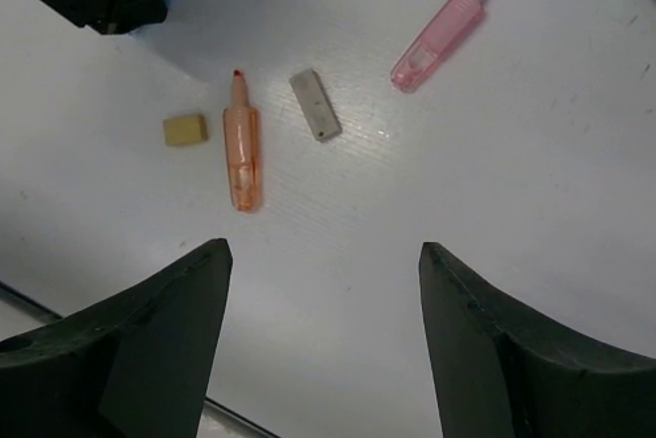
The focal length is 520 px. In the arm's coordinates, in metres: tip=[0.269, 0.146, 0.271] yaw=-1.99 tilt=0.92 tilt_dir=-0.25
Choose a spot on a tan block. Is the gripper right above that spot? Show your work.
Tan block: at (185, 129)
Spot straight below the gripper: (408, 220)
Gap right in the picture ≈ -0.179 m
Gap up in the picture ≈ 0.073 m
Picture right, in the arm's axes = (cos(yaw), sin(yaw)) = (cos(-1.99), sin(-1.99)) = (-0.407, -0.913)
Picture up, in the arm's axes = (-sin(yaw), cos(yaw)) = (0.913, -0.407)
Move = gap right × picture right + gap up × picture up = -0.179 × (-0.407, -0.913) + 0.073 × (0.913, -0.407) = (0.140, 0.134) m
New position = tip + move = (0.269, 0.146) + (0.140, 0.134) = (0.409, 0.280) m
Length of the move = √(0.140² + 0.134²) = 0.194 m
Lined up (within 0.02 m)? 0.194 ≥ 0.02, so no
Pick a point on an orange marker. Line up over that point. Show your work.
Orange marker: at (244, 144)
Spot straight below the gripper: (408, 220)
Gap right in the picture ≈ -0.128 m
Gap up in the picture ≈ 0.060 m
Picture right, in the arm's axes = (cos(yaw), sin(yaw)) = (cos(-1.99), sin(-1.99)) = (-0.407, -0.913)
Picture up, in the arm's axes = (-sin(yaw), cos(yaw)) = (0.913, -0.407)
Move = gap right × picture right + gap up × picture up = -0.128 × (-0.407, -0.913) + 0.060 × (0.913, -0.407) = (0.107, 0.092) m
New position = tip + move = (0.269, 0.146) + (0.107, 0.092) = (0.376, 0.238) m
Length of the move = √(0.107² + 0.092²) = 0.141 m
Lined up before the move (within 0.02 m)? 0.141 ≥ 0.02, so no
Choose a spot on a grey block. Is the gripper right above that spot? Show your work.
Grey block: at (315, 103)
Spot straight below the gripper: (408, 220)
Gap right in the picture ≈ -0.071 m
Gap up in the picture ≈ 0.090 m
Picture right, in the arm's axes = (cos(yaw), sin(yaw)) = (cos(-1.99), sin(-1.99)) = (-0.407, -0.913)
Picture up, in the arm's axes = (-sin(yaw), cos(yaw)) = (0.913, -0.407)
Move = gap right × picture right + gap up × picture up = -0.071 × (-0.407, -0.913) + 0.090 × (0.913, -0.407) = (0.111, 0.028) m
New position = tip + move = (0.269, 0.146) + (0.111, 0.028) = (0.380, 0.174) m
Length of the move = √(0.111² + 0.028²) = 0.114 m
Lined up (within 0.02 m)? 0.114 ≥ 0.02, so no
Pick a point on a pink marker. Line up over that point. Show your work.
Pink marker: at (443, 32)
Spot straight below the gripper: (408, 220)
Gap right in the picture ≈ 0.028 m
Gap up in the picture ≈ 0.139 m
Picture right, in the arm's axes = (cos(yaw), sin(yaw)) = (cos(-1.99), sin(-1.99)) = (-0.407, -0.913)
Picture up, in the arm's axes = (-sin(yaw), cos(yaw)) = (0.913, -0.407)
Move = gap right × picture right + gap up × picture up = 0.028 × (-0.407, -0.913) + 0.139 × (0.913, -0.407) = (0.116, -0.082) m
New position = tip + move = (0.269, 0.146) + (0.116, -0.082) = (0.385, 0.064) m
Length of the move = √(0.116² + (-0.082)²) = 0.142 m
Lined up before the move (within 0.02 m)? 0.142 ≥ 0.02, so no
